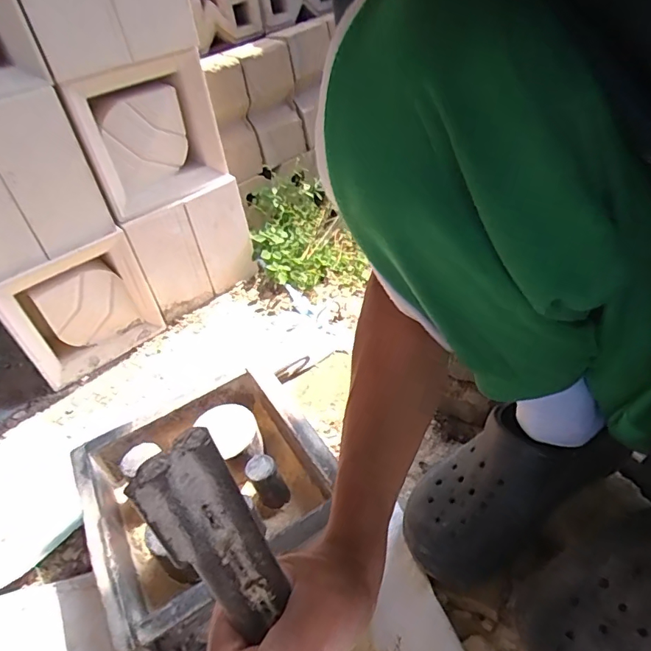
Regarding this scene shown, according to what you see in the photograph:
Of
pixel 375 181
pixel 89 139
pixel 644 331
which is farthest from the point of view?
pixel 89 139

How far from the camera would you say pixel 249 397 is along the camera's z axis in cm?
60.1

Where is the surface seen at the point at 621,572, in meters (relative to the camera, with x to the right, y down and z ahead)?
(0.235, 0.196, 0.377)

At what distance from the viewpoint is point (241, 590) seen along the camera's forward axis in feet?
0.701

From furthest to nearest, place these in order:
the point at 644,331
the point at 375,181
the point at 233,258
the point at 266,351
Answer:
the point at 233,258 → the point at 266,351 → the point at 644,331 → the point at 375,181

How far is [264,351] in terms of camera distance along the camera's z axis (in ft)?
2.648

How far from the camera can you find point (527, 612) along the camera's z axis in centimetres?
40.7

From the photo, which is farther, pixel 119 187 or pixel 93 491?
pixel 119 187

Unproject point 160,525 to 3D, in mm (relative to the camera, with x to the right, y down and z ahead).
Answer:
(-65, 79, 186)

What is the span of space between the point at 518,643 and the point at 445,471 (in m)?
0.163

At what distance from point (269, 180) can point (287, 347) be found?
361 millimetres

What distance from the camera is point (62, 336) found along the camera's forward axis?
0.728 m

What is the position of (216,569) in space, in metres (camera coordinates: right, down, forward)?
(-0.047, 0.104, 0.202)

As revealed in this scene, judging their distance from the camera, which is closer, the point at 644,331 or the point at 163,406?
the point at 644,331

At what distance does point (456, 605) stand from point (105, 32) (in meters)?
0.801

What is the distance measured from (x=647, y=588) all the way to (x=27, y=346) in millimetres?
773

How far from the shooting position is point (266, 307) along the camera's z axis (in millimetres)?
873

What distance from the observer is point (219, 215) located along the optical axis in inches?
33.03

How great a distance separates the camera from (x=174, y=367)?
0.780 metres

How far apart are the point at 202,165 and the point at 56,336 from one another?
1.182 feet

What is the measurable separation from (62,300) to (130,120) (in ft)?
0.953

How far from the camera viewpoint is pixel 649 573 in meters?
0.363

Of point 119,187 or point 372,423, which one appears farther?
point 119,187
